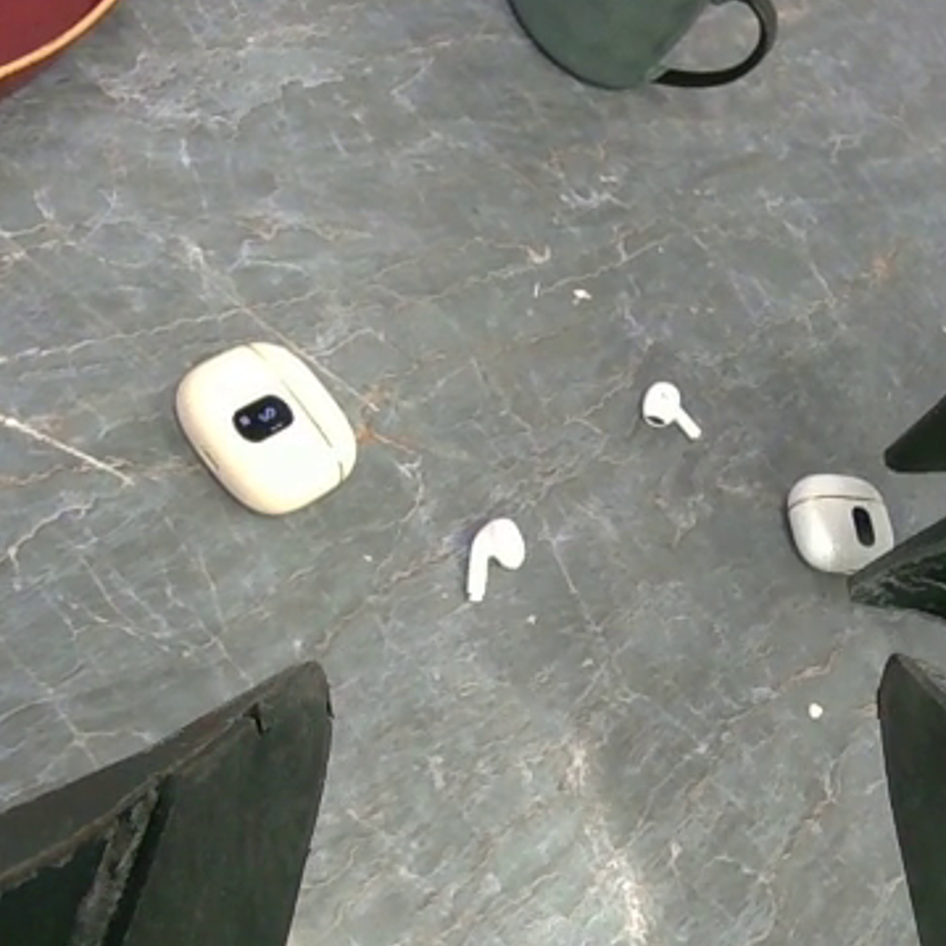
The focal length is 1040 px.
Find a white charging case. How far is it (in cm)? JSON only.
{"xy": [264, 425], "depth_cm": 31.2}
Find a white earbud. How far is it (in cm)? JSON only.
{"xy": [499, 544], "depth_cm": 36.2}
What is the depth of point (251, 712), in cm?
12.1
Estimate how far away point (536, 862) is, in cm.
33.6
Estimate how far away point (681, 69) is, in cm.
51.2
